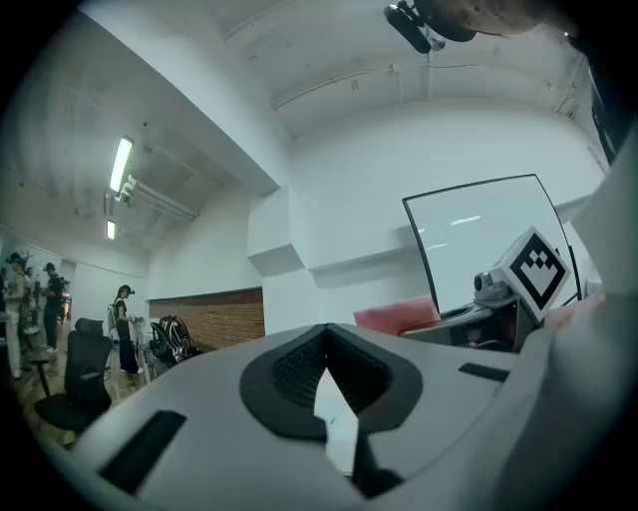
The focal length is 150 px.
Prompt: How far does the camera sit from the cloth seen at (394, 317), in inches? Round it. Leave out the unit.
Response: 6

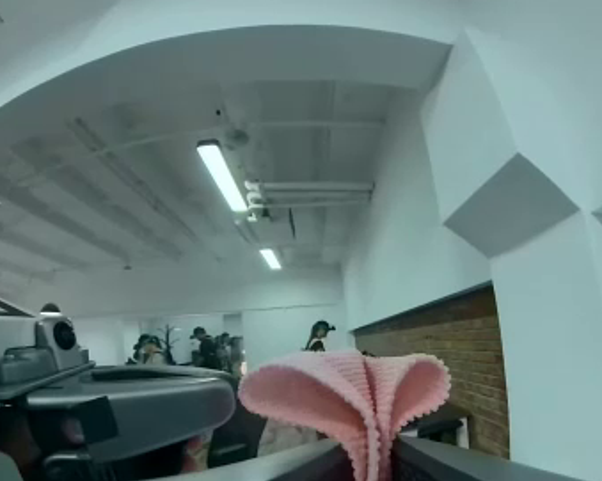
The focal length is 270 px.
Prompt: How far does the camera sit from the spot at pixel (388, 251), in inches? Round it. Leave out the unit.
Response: 90

